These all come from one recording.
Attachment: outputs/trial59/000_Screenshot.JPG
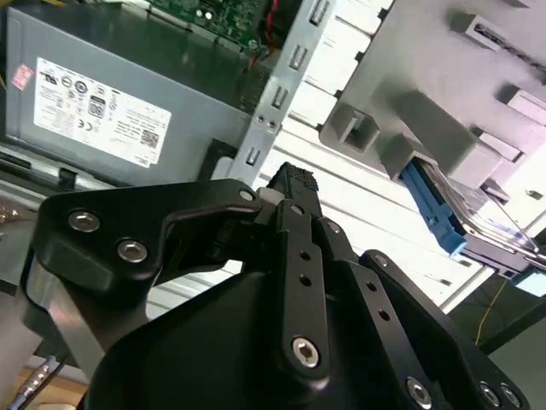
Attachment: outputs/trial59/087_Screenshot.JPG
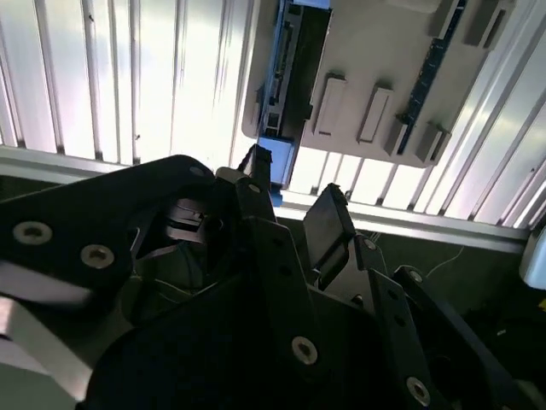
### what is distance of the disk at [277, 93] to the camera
7.1 inches

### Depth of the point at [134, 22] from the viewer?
11.7 inches

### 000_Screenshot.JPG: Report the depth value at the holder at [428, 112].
11.7 inches

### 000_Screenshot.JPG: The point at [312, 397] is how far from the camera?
2.4 inches

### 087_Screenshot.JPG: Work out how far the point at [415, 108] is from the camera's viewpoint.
12.3 inches

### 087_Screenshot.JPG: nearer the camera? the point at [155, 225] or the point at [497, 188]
the point at [155, 225]

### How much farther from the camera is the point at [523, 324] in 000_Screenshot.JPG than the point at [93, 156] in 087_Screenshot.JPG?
52.2 inches

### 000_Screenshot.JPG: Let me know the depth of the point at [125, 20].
10.0 inches

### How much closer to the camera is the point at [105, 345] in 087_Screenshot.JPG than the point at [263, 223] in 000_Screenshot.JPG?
1.9 inches

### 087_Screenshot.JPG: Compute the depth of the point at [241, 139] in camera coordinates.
14.1 inches

